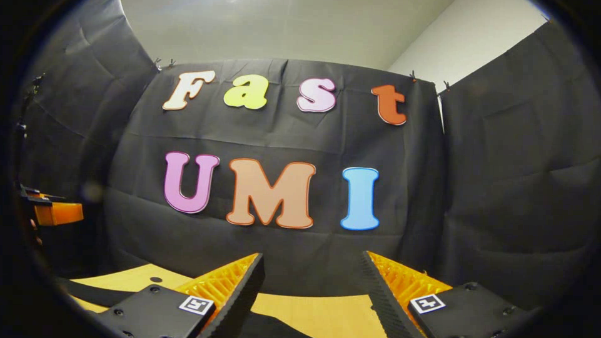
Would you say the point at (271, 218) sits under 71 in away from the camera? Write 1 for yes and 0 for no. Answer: 1
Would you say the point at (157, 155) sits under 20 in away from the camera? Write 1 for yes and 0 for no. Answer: 0
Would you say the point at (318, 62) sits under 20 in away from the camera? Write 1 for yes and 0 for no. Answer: 0
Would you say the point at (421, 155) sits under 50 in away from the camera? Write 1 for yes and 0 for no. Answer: 1
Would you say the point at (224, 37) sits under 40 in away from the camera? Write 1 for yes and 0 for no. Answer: 0
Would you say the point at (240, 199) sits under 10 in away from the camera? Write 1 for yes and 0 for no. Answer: 0
